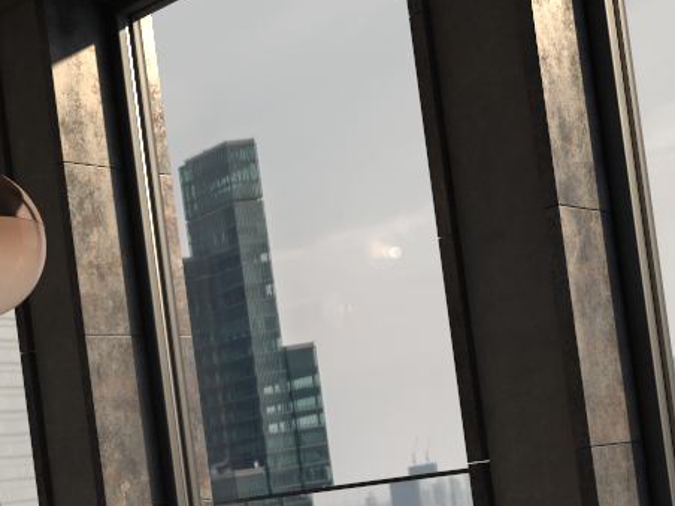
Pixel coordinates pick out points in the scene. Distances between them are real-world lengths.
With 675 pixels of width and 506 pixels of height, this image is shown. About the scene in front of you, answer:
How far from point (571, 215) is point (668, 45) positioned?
1.70ft

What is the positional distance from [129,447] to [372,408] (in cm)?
99

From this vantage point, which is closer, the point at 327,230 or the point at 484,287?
the point at 484,287

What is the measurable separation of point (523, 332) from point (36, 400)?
207 cm

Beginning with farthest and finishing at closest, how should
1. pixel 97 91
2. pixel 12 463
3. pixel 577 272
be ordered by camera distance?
1. pixel 12 463
2. pixel 97 91
3. pixel 577 272

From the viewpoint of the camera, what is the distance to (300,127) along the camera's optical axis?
4.29 metres

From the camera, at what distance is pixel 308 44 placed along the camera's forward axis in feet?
14.1

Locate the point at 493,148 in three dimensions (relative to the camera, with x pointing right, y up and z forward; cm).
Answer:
(40, 27, 345)

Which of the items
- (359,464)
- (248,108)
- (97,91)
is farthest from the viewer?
(97,91)

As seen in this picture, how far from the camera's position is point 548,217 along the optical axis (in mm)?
3289

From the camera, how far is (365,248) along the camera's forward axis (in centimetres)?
409

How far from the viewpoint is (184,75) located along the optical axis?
467 centimetres

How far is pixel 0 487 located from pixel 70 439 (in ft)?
2.99

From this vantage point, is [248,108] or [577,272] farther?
[248,108]

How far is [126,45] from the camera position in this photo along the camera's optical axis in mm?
4871

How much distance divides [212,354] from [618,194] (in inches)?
65.1

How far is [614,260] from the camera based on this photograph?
343 cm

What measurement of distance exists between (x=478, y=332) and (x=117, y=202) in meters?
1.77

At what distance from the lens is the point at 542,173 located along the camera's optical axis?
3.31 m

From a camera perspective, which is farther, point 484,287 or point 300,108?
point 300,108

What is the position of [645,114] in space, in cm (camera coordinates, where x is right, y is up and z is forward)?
(80, 36, 346)

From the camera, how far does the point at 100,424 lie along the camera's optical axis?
4.47 meters

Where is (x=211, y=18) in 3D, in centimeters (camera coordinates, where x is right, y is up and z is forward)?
(-42, 77, 459)
